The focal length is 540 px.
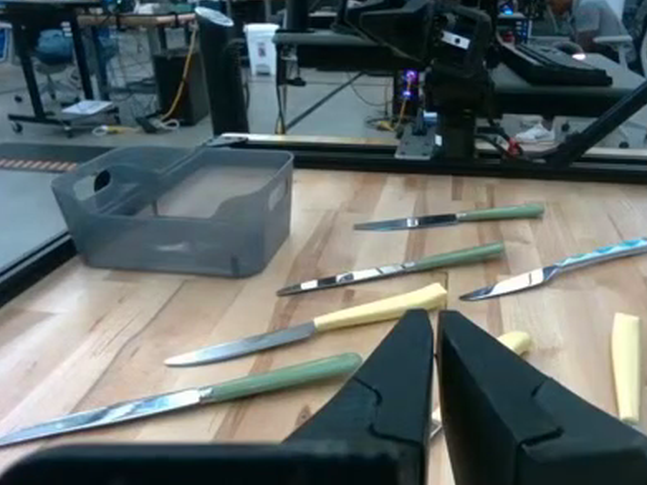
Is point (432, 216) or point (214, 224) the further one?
point (432, 216)

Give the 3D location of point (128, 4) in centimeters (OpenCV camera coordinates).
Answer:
(-152.3, -188.1, 439.6)

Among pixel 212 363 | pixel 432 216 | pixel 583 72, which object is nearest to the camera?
pixel 212 363

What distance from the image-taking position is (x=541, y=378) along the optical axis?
7.1 centimetres

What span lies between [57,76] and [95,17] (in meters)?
1.280

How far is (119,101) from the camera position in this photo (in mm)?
4872

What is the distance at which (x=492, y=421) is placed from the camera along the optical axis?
0.066 metres

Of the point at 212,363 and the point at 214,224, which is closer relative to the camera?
the point at 212,363

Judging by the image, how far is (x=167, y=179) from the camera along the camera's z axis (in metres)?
0.616

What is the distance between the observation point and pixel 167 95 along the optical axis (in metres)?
4.720

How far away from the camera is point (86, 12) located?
3.976m

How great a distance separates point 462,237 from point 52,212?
2.959m

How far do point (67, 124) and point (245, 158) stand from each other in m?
4.536

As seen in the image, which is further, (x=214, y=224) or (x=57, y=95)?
(x=57, y=95)

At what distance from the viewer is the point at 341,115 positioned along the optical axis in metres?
4.081

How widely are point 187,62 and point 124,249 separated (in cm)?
435.6

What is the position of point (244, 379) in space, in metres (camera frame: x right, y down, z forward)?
(-0.050, 0.089, 0.355)

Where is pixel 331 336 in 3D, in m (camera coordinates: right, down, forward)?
(0.007, 0.071, 0.404)

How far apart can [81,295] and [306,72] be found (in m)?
0.819

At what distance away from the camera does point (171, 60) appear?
4.606 meters

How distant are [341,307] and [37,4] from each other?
4246mm

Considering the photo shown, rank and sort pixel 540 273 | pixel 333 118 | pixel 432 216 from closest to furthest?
pixel 540 273, pixel 432 216, pixel 333 118

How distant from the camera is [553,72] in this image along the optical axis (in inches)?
39.56
